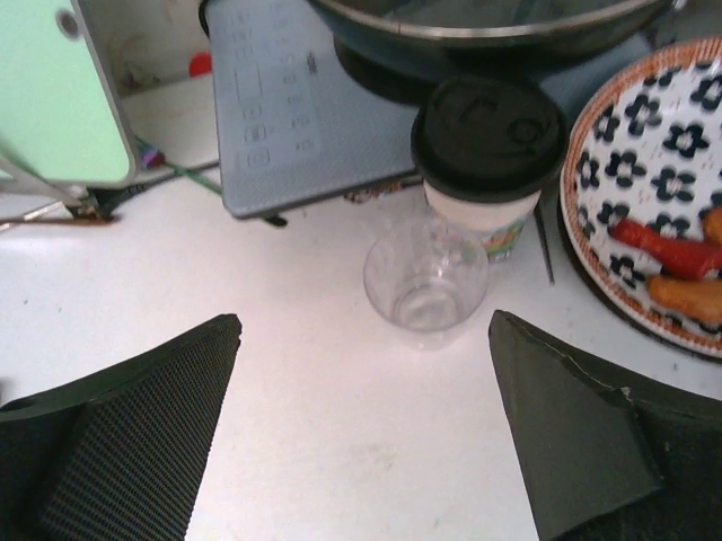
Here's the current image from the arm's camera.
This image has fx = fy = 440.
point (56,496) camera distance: 2.6 inches
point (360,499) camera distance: 11.1 inches
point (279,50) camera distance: 15.9 inches
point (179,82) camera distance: 19.2 inches
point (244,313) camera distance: 13.8 inches
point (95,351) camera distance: 14.0 inches
